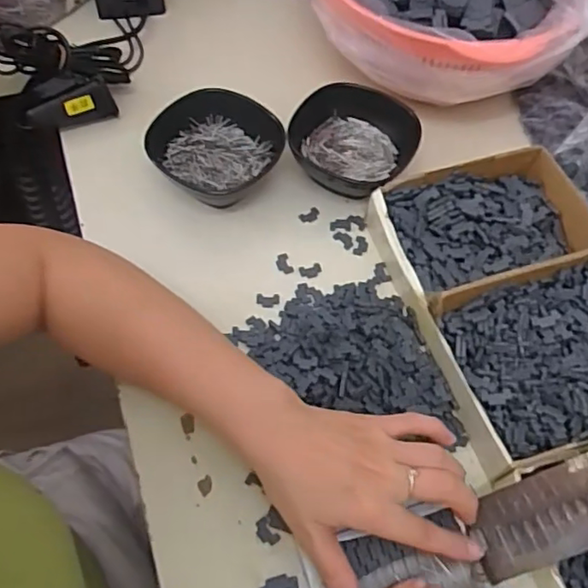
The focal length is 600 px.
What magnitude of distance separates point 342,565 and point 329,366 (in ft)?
0.457

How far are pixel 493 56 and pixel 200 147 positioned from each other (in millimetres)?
253

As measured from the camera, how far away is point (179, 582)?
0.381 meters

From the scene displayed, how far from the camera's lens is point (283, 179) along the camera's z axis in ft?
1.778

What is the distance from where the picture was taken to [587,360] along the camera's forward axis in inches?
16.93

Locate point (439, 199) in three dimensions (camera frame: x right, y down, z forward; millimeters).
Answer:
(122, -79, 503)

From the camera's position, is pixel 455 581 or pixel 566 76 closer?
pixel 455 581

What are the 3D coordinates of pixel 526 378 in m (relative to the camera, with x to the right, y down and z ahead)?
(0.165, 0.060, 0.426)

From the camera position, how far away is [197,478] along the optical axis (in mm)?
414

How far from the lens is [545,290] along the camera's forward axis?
452 millimetres

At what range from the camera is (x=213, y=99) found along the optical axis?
0.535 m

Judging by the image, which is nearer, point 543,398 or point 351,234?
point 543,398

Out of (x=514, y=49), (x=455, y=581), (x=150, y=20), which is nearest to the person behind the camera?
(x=455, y=581)

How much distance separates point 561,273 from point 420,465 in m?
0.196

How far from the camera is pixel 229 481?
415mm

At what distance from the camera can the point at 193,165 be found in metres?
0.511

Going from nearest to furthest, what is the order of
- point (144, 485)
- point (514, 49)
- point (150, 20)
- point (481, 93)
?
1. point (144, 485)
2. point (514, 49)
3. point (481, 93)
4. point (150, 20)

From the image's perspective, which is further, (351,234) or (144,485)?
(351,234)

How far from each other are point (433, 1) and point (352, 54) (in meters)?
0.086

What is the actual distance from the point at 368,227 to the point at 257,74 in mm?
263

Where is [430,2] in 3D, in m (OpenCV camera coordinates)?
(0.124, -0.266, 0.547)

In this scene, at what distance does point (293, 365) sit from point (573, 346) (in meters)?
0.203

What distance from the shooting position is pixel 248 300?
0.484 m
